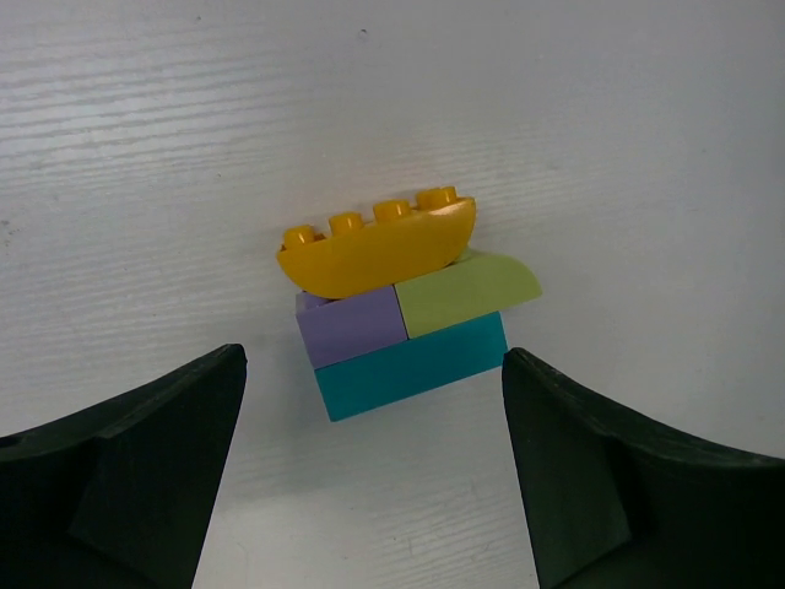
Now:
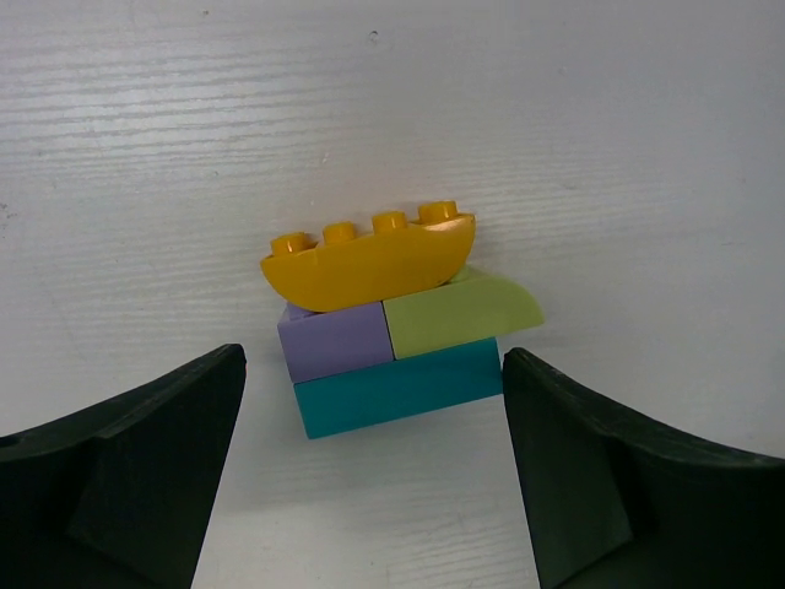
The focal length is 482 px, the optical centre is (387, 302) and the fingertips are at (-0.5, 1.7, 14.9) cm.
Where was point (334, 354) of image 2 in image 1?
[352, 338]
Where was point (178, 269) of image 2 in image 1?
[188, 272]
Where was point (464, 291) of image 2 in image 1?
[468, 270]
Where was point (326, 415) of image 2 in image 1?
[346, 397]
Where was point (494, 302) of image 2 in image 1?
[497, 278]
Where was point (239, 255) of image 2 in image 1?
[248, 254]
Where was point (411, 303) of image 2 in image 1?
[420, 285]
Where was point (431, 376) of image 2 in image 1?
[442, 352]
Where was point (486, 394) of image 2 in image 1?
[493, 365]
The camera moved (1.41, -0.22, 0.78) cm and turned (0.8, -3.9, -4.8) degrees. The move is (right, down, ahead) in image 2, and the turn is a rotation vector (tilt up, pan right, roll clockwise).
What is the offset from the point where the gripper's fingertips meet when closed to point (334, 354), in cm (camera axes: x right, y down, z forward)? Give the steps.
In image 1: (352, 338)
Lens distortion: small
Corrected for the turn = (352, 338) rotated by (-0.8, 3.9, 4.8) degrees = (382, 343)
Shift in x = 382 - 334 = 48 px
Pixels from centre = 382 - 387 = -5 px
Depth = (focal length × move right - pixels from centre × move ahead) / shift = (482 × 1.41 - (-5) × 0.78) / 48 = (679.62 - (-3.9)) / 48 = 683.52 / 48 = 14.2 cm
Right of the camera = (x - centre x) × depth / focal length = (334 - 387) × 14.2 / 482 = -1.6 cm
Down from the camera = (y - centre y) × depth / focal length = (354 - 302) × 14.2 / 482 = 1.5 cm
Offset = (right, down, depth) - fingertips = (-1.6, 1.5, 14.2) - (-0.5, 1.7, 14.9) = (-1.1, -0.2, -0.7) cm
Would closing now pinch that exact spot? yes
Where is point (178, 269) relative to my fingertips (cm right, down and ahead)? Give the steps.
In image 1: (188, 272)
Lens distortion: small
Corrected for the turn = (188, 272) rotated by (-0.8, 3.9, 4.8) degrees = (228, 265)
Shift in x = 228 - 178 = 50 px
Pixels from centre = 228 - 387 = -159 px
Depth = (focal length × move right - pixels from centre × move ahead) / shift = (482 × 1.41 - (-159) × 0.78) / 50 = (679.62 - (-124.02)) / 50 = 803.64 / 50 = 16.1 cm
Right of the camera = (x - centre x) × depth / focal length = (178 - 387) × 16.1 / 482 = -7.0 cm
Down from the camera = (y - centre y) × depth / focal length = (269 - 302) × 16.1 / 482 = -1.1 cm
Offset = (right, down, depth) - fingertips = (-7.0, -1.1, 16.1) - (-0.5, 1.7, 14.9) = (-6.5, -2.8, 1.2) cm
Would closing now pinch that exact spot? no
